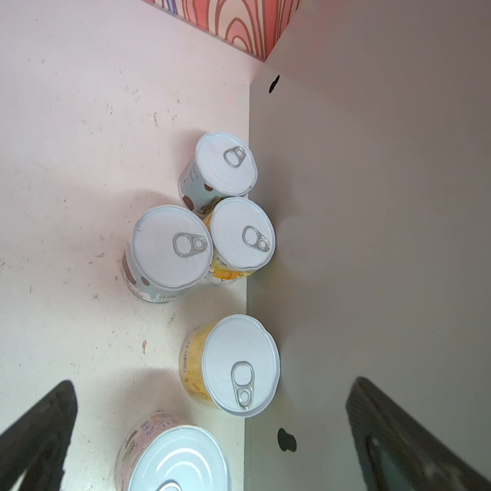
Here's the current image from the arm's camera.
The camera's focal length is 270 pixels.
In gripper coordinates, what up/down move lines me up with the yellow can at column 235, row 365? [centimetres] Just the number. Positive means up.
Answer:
-10.4
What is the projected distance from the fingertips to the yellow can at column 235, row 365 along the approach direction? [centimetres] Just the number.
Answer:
10.1
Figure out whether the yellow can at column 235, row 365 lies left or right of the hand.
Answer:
right
